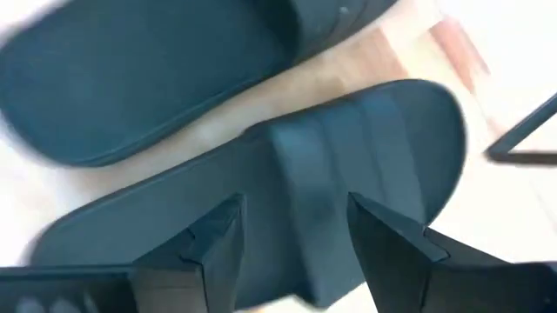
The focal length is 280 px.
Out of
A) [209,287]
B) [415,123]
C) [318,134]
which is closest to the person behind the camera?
[209,287]

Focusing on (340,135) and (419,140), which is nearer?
(340,135)

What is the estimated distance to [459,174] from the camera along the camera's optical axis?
0.191m

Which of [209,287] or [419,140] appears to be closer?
[209,287]

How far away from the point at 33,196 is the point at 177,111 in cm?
9.1

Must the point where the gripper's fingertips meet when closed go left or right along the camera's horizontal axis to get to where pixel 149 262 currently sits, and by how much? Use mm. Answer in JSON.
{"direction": "left", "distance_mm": 37}

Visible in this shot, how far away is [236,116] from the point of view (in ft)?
0.564

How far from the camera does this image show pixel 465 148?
190 millimetres

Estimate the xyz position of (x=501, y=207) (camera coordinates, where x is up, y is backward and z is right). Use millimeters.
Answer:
(-37, -204, 164)

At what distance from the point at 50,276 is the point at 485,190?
0.800 ft

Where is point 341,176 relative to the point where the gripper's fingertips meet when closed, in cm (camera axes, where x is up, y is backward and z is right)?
(0.9, -2.9, 2.1)

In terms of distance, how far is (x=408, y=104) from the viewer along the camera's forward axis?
0.170m

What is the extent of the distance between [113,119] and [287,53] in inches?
4.13

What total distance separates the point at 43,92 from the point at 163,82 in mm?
62

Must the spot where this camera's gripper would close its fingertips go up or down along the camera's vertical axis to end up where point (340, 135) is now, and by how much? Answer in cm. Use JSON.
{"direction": "up", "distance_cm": 2.9}

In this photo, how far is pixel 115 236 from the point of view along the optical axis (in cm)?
15.2

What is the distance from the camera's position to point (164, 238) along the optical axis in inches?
6.15

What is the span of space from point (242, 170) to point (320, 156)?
0.046 m

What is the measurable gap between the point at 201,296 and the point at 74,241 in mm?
129

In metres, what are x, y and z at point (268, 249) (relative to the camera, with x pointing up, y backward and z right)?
(-0.052, -0.157, -0.005)

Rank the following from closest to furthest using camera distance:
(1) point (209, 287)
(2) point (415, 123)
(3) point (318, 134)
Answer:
(1) point (209, 287), (3) point (318, 134), (2) point (415, 123)

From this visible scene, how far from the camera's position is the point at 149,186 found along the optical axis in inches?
6.07

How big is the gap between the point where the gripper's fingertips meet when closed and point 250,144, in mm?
56

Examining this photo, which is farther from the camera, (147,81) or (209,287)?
(147,81)

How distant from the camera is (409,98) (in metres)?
0.170

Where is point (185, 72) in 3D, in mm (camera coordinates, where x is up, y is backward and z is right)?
(47, -159, -51)

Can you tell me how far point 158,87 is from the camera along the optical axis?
0.514 feet
